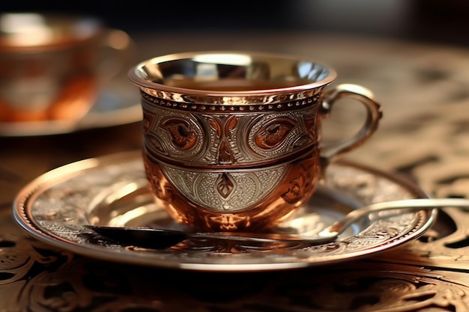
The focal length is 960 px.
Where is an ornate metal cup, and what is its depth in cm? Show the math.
Pixel: (239, 135)
Edge pixels: (144, 144), (378, 119)
Size in the image = sqrt((378 - 144)^2 + (144 - 119)^2) = 235 px
Real size: about 7.3 cm
Distance from the camera = focal length * real size / size in the image = 960 * 7.3 / 235 = 29.8 cm
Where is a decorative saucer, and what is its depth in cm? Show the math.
Pixel: (136, 205)
Edge pixels: (13, 211), (430, 223)
Size in the image = sqrt((430 - 13)^2 + (223 - 211)^2) = 417 px
Real size: about 13.9 cm
Distance from the camera = focal length * real size / size in the image = 960 * 13.9 / 417 = 32.0 cm
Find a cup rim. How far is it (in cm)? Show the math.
Pixel: (163, 87)
Edge pixels: (127, 74), (336, 75)
Size in the image = sqrt((336 - 127)^2 + (75 - 74)^2) = 209 px
Real size: about 6.5 cm
Distance from the camera = focal length * real size / size in the image = 960 * 6.5 / 209 = 29.9 cm
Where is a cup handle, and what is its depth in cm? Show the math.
Pixel: (365, 126)
Edge pixels: (326, 164), (361, 86)
Size in the image = sqrt((361 - 326)^2 + (164 - 86)^2) = 85 px
Real size: about 2.9 cm
Distance from the camera = focal length * real size / size in the image = 960 * 2.9 / 85 = 32.8 cm
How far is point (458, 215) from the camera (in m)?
0.335
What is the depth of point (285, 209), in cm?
30.9
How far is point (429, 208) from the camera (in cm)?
31.3
